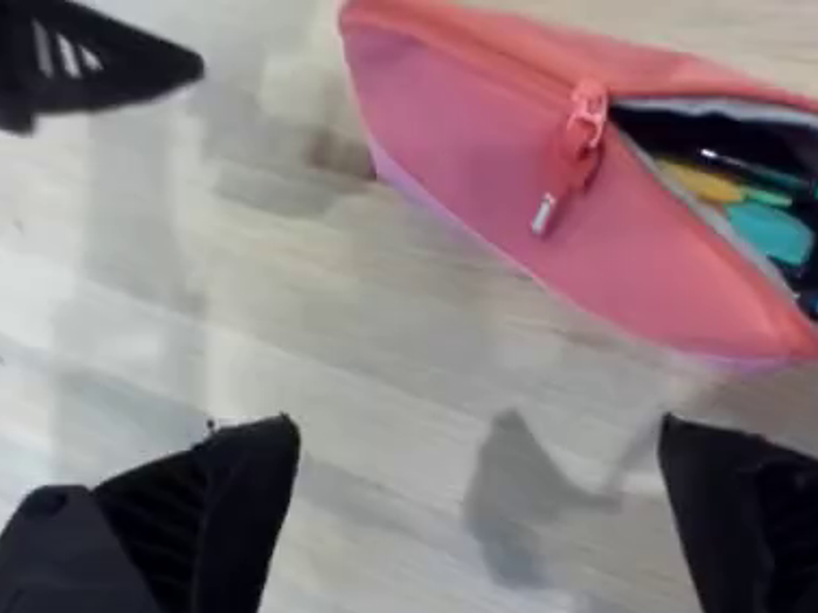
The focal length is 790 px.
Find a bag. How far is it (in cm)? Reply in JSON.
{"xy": [695, 206], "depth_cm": 25.6}
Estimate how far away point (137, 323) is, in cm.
42.8
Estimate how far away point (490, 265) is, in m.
0.363
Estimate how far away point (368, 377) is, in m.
0.382
